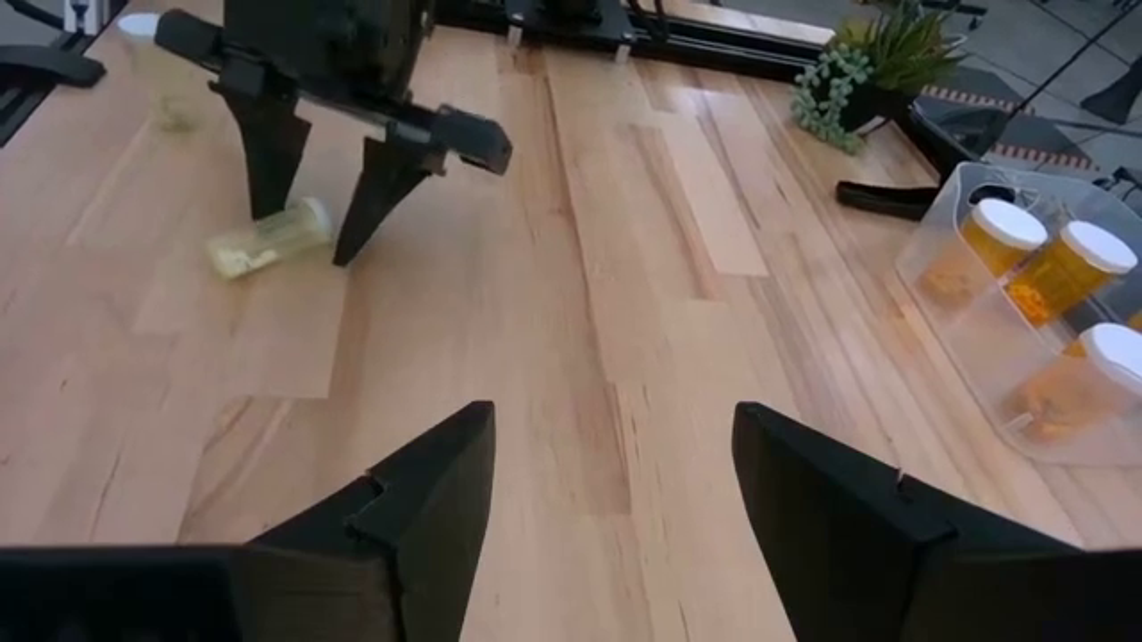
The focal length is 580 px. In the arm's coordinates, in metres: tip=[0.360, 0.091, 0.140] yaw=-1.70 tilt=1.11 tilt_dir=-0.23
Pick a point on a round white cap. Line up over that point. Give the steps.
Round white cap: at (1112, 341)
Spot straight below the gripper: (520, 639)
Gap right in the picture ≈ 0.304 m
Gap up in the picture ≈ 0.144 m
Picture right, in the arm's axes = (cos(yaw), sin(yaw)) = (cos(-1.70), sin(-1.70)) = (-0.129, -0.992)
Picture up, in the arm's axes = (-sin(yaw), cos(yaw)) = (0.992, -0.129)
Move = gap right * picture right + gap up * picture up = 0.304 * (-0.129, -0.992) + 0.144 * (0.992, -0.129) = (0.104, -0.320) m
Goal = tip + move = (0.360, 0.091) + (0.104, -0.320) = (0.464, -0.229) m
Distance to move = sqrt(0.104^2 + (-0.320)^2) = 0.336 m
Lined up to begin with (within 0.02 m)? 0.336 >= 0.02, so no
